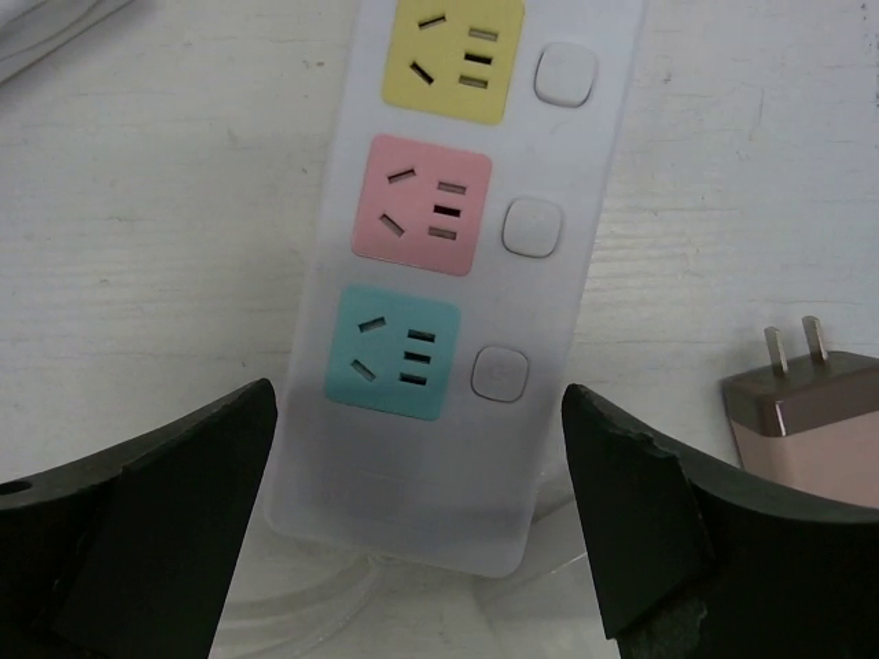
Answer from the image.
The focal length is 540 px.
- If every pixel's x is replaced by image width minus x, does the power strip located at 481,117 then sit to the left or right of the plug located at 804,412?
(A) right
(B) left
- (A)
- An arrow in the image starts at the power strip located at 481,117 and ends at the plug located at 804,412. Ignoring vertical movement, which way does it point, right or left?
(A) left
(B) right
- (B)
